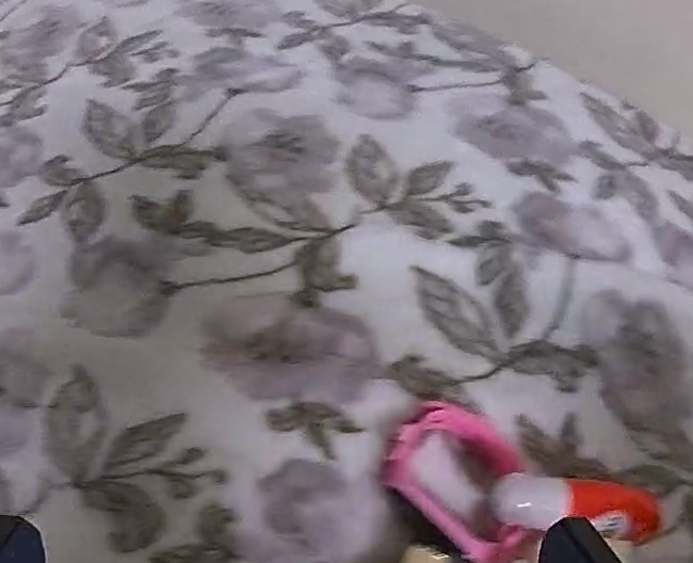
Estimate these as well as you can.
### Checking: how far is point column 141, row 172 from my camera right now? [mm] Leave out the unit.
328

### Estimate how far from the lens point column 247, row 556 is. [mm] Leave out the unit.
222

### Point column 590, row 414 is how far from the camera? [mm] Leave out the unit.
273

### Length of the straight line joining point column 648, row 158 and point column 141, row 172? [mm] Leave out the unit.
305

### Camera distance of point column 648, row 158? [mm] Leave out the unit.
382

### Is point column 571, row 205 nearer to the camera than point column 365, row 543, or the other way round?
point column 365, row 543

